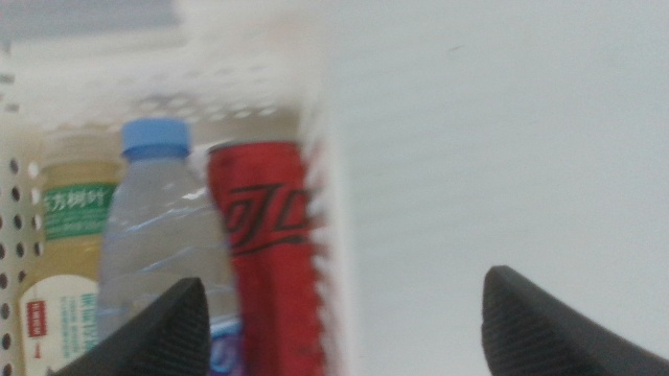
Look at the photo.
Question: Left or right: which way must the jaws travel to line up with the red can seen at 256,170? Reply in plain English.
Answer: Relative to the gripper, the red can seen at 256,170 is on the left.

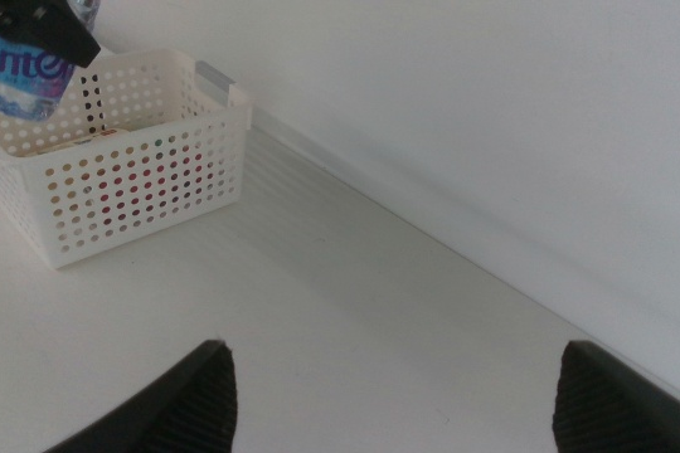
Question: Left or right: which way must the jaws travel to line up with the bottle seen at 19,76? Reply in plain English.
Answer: Relative to the gripper, the bottle seen at 19,76 is on the left.

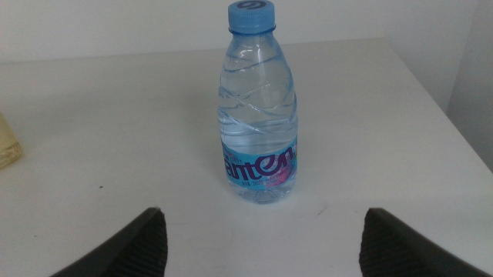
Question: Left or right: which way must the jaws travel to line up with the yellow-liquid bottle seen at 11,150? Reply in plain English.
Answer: Relative to the gripper, the yellow-liquid bottle seen at 11,150 is on the left.

